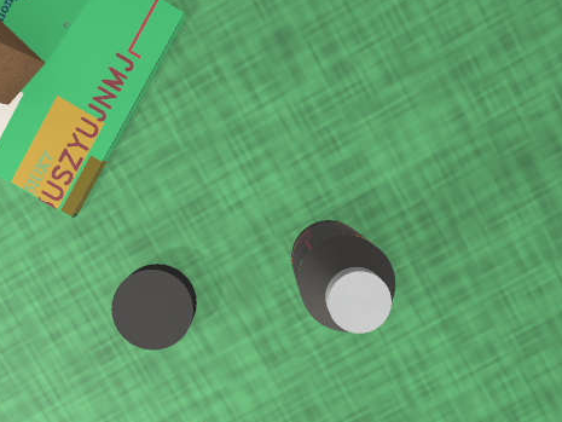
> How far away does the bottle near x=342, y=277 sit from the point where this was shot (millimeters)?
about 321 mm
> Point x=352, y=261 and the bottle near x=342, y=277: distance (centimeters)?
about 2.5 cm
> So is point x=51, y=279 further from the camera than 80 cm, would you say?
no
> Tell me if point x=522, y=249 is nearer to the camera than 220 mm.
no
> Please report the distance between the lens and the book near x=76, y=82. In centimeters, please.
about 44.4 cm
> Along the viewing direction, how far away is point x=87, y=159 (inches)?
about 17.6 in
